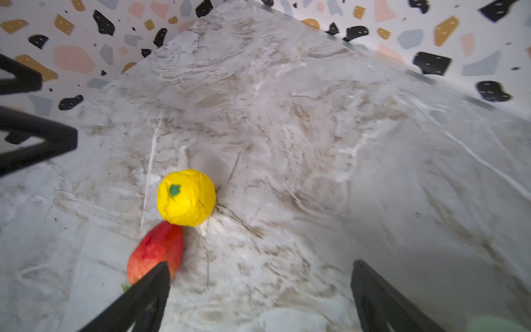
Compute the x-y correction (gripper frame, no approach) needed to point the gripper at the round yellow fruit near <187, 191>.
0.082 metres to the left, 0.034 metres down
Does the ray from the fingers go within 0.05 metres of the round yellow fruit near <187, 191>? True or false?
false
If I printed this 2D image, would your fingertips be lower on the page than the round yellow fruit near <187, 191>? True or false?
true
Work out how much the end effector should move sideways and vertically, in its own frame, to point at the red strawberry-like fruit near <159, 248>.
0.111 metres to the left, 0.083 metres down
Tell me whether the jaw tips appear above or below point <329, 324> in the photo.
above
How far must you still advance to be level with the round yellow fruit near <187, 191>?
0.114 metres
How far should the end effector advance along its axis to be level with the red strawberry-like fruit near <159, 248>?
0.084 metres
